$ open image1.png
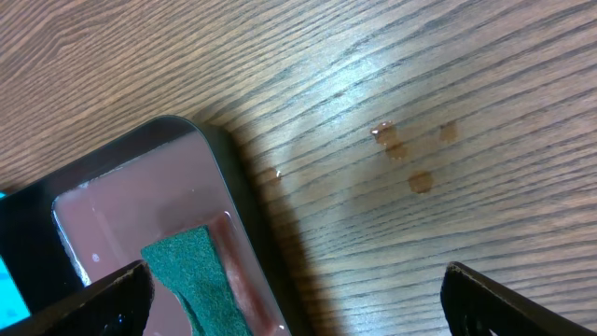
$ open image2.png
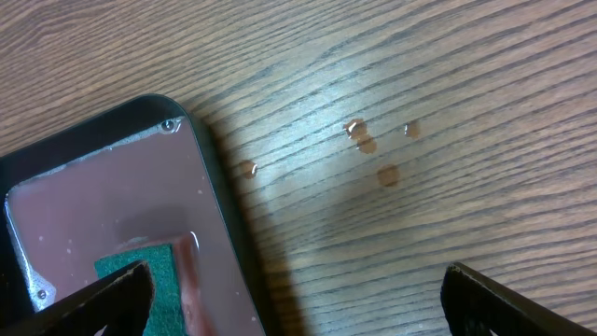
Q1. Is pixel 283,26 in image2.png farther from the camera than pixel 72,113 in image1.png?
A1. No

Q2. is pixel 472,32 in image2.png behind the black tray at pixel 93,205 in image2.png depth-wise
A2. No

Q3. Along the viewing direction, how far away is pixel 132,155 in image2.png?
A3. 20.6 centimeters

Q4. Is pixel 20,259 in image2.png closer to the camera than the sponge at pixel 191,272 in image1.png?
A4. No

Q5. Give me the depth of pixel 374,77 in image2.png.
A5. 18.4 centimeters

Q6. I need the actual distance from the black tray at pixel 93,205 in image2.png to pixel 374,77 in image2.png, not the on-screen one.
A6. 21.1 centimeters

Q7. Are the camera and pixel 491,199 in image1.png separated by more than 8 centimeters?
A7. Yes

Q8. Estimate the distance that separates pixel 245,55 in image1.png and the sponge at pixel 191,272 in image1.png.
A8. 13.9 centimeters

